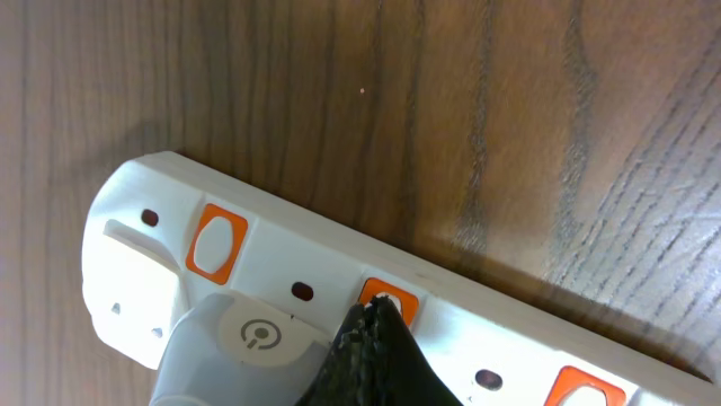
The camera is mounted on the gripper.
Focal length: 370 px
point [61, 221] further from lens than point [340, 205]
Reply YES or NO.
YES.
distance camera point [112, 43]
It's roughly 13.2 centimetres from the lens.
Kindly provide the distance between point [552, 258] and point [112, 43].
Roughly 16.6 centimetres in a straight line.
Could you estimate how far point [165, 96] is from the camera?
It's about 13.1 centimetres away.
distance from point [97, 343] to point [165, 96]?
Roughly 14.6 centimetres in a straight line.
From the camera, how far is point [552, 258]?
Looks like 10.5 centimetres.
